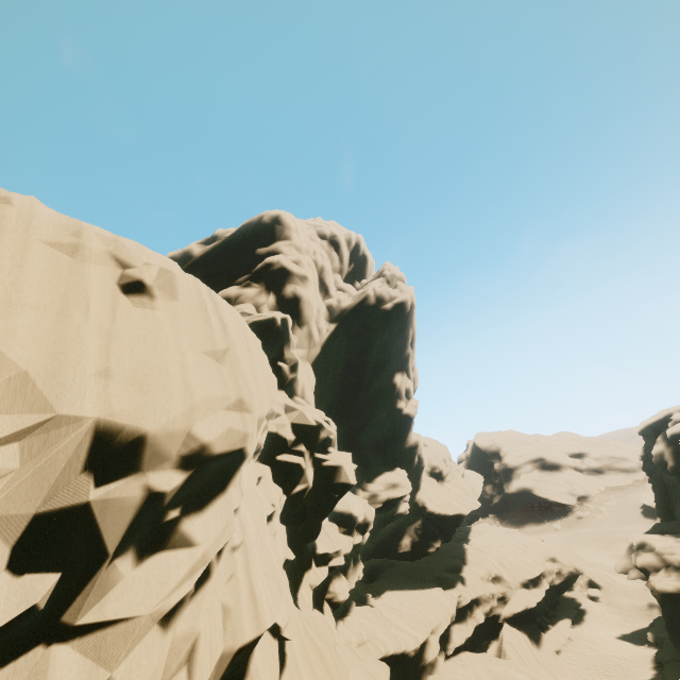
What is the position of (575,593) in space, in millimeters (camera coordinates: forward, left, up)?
(41812, -28942, -31163)

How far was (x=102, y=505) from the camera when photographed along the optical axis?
4973 mm

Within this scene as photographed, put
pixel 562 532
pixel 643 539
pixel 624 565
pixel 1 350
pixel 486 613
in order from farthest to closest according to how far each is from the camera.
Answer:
pixel 562 532 → pixel 624 565 → pixel 486 613 → pixel 643 539 → pixel 1 350

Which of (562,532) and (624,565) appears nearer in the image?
(624,565)

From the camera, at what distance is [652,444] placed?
38.7 m

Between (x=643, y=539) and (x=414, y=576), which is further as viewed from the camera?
(x=414, y=576)

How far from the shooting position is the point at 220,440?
23.0 feet

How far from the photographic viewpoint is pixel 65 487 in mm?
4758

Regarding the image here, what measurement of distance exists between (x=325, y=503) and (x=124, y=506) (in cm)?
1230

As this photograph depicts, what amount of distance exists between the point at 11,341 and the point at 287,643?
12.0 metres

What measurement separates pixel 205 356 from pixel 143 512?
364cm

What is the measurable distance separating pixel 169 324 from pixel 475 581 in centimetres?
4057

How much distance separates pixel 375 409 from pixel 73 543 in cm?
3182

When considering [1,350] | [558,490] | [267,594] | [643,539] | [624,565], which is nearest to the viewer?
[1,350]

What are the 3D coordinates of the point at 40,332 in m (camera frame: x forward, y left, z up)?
(5.81, 5.11, 0.14)

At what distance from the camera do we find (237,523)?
800cm

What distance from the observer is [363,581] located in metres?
43.1

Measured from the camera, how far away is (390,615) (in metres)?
25.8

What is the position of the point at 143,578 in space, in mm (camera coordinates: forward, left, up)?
(5547, 3198, -3891)

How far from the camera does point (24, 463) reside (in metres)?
4.52

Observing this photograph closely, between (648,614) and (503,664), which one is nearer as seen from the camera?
(503,664)

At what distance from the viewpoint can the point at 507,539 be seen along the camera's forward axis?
44.7m

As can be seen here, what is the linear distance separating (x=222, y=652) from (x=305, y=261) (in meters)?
25.1
